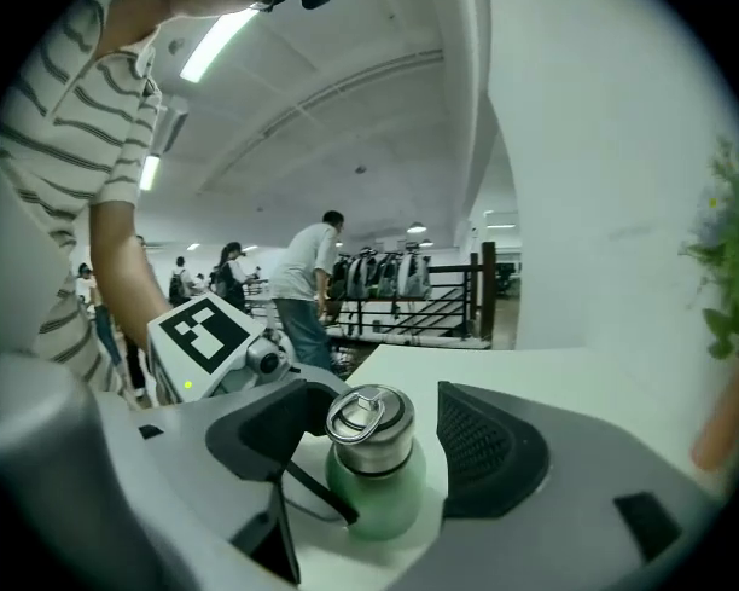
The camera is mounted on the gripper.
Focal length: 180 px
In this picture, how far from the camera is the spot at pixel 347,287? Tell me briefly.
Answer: Looks like 177.0 centimeters.
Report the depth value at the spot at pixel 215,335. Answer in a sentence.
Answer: It's 11.4 centimeters away.
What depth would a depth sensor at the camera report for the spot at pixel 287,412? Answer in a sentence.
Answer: I'd estimate 6.7 centimeters.
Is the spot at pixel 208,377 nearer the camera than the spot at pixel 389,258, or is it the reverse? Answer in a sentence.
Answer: The spot at pixel 208,377 is closest.
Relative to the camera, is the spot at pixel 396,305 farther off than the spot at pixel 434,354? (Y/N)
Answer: Y
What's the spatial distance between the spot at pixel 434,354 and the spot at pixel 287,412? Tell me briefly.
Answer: About 43.8 centimeters.
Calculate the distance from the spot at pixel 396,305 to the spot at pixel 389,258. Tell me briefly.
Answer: approx 44.8 centimeters
